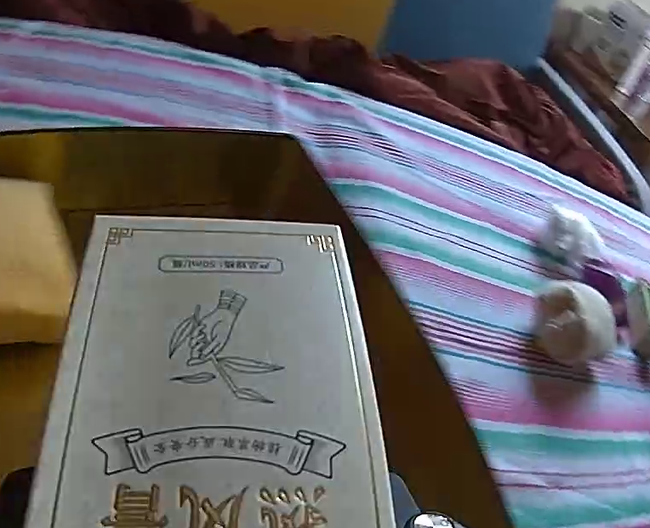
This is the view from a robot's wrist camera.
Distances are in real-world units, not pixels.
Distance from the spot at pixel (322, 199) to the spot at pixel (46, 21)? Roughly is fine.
36 centimeters
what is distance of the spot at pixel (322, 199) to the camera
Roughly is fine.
26 centimeters
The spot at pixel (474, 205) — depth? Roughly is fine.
43 centimeters
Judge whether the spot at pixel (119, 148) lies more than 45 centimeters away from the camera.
no
